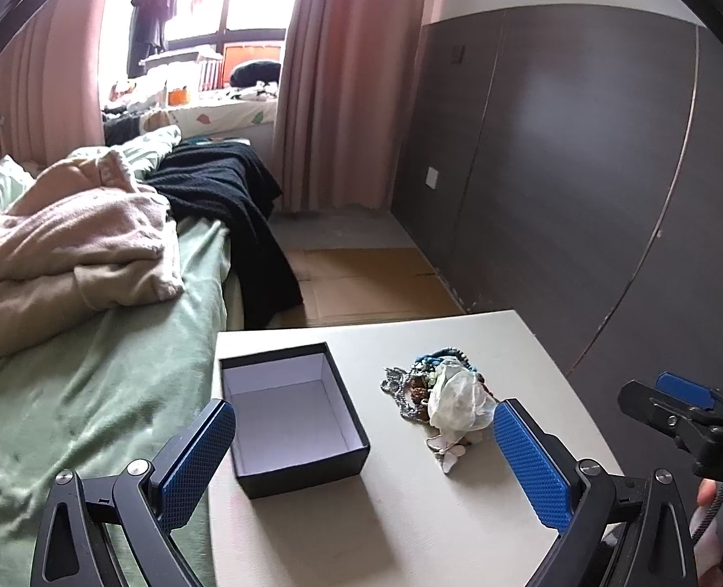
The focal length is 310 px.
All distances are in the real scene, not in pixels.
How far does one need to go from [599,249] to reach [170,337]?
0.856m

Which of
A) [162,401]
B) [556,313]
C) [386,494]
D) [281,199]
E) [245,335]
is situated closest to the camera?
[386,494]

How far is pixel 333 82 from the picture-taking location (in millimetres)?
1237

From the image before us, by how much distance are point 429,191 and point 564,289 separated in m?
0.840

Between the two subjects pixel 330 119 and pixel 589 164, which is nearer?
pixel 589 164

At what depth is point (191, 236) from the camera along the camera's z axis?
528 millimetres

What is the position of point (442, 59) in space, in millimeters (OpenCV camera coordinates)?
(363, -1074, 1079)

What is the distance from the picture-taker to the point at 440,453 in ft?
0.841

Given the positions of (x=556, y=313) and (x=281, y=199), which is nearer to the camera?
(x=556, y=313)

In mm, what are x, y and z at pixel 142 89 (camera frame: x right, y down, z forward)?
(-1572, -1507, 1442)

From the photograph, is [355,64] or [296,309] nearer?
[296,309]

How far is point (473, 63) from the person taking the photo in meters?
0.897

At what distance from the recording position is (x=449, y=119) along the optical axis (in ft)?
3.684

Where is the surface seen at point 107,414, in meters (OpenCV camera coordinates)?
(-0.266, 0.121, 0.223)

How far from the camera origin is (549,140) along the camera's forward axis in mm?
674

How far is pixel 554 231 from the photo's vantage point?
2.326 feet

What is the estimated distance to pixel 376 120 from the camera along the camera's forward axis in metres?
1.386

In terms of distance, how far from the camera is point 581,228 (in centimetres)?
61.9

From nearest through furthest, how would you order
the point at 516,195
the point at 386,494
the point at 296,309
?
the point at 386,494 < the point at 516,195 < the point at 296,309

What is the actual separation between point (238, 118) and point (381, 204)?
0.942 meters

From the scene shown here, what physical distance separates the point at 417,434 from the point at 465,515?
97mm

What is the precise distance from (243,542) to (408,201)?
1597 millimetres

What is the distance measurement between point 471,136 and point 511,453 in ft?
3.890
